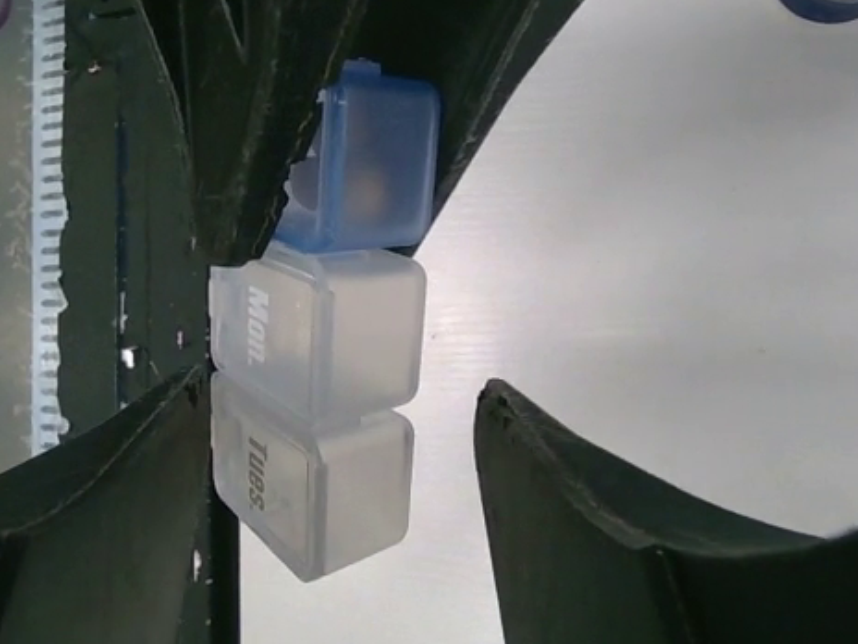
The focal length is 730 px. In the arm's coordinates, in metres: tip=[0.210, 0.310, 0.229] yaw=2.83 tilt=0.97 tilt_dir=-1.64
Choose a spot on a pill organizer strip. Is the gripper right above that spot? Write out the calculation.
Pill organizer strip: at (313, 398)
Where the gripper would land: (340, 392)
Error right in the image ≈ 0.008 m (as if seen from straight overhead; perspective puts the point's pixel left of the landing spot)
Error up in the image ≈ 0.002 m
Image right, in the arm's axes = (cos(yaw), sin(yaw)) = (cos(2.83), sin(2.83)) = (-0.952, 0.307)
Image up, in the arm's axes = (-sin(yaw), cos(yaw)) = (-0.307, -0.952)
Move = error right · image right + error up · image up = 0.008 · (-0.952, 0.307) + 0.002 · (-0.307, -0.952) = (-0.008, 0.001) m
Target = tip + move = (0.210, 0.310) + (-0.008, 0.001) = (0.202, 0.311) m
Length of the move = √((-0.008)² + 0.001²) = 0.008 m
Lined up (within 0.02 m)? 0.008 < 0.02, so yes
